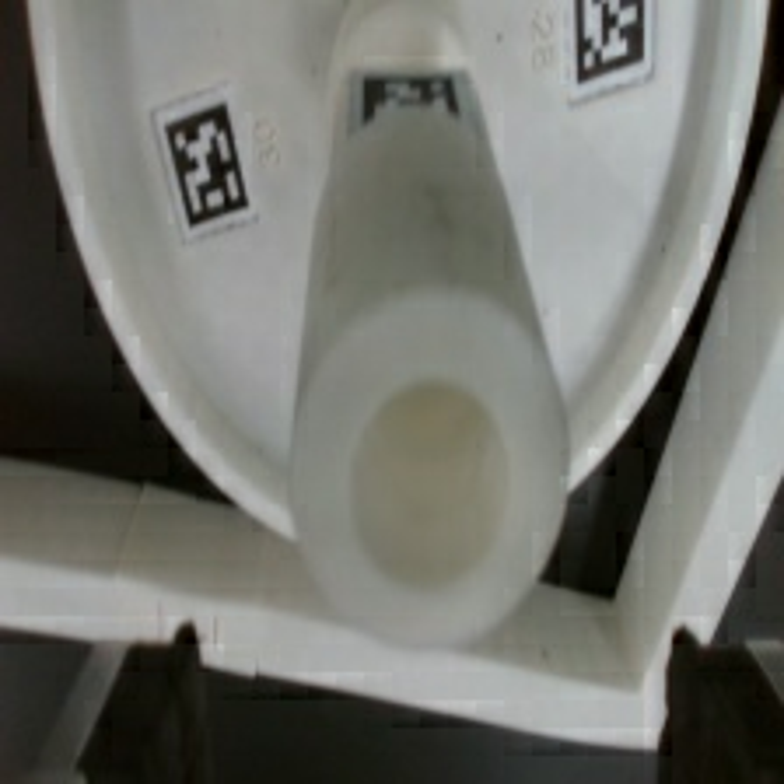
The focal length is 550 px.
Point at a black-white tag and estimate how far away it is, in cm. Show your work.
Pixel: (197, 134)
Opposite edges: (165, 172), (240, 156)
Apparent size = √((240 - 165)² + (172 - 156)²) = 77 px
Real size ≈ 2.4 cm
Distance from the camera = focal length · real size / apparent size = 550 · 2.4 / 77 = 17.1 cm
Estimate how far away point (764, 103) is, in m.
0.18
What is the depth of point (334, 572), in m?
0.09
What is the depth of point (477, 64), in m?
0.17
